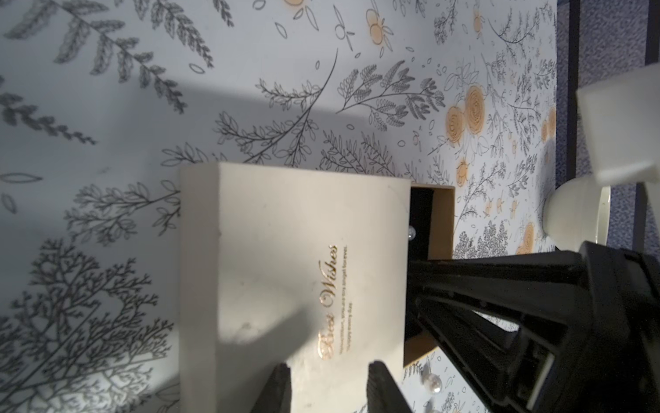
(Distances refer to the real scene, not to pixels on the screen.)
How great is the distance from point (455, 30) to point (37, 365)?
291 millimetres

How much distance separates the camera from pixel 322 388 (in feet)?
0.352

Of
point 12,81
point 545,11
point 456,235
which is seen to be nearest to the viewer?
point 12,81

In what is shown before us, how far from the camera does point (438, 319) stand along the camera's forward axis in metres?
0.152

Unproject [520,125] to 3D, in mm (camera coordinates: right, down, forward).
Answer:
(222, -88, 350)

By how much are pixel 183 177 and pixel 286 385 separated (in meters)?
0.072

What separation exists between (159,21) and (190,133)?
3.5 centimetres

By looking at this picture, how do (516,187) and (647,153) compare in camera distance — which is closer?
(647,153)

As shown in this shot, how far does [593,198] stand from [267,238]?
1.522 ft

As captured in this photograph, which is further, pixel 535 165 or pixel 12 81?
pixel 535 165

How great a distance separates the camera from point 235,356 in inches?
3.30

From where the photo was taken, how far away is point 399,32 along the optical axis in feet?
0.606

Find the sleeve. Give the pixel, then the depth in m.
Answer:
(301, 242), 0.097 m

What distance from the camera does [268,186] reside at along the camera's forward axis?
88 millimetres

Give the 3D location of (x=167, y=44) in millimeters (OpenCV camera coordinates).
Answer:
(-56, -52, 99)

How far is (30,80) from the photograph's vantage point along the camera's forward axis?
7.8cm

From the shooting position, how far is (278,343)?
93 mm

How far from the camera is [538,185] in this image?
417 millimetres
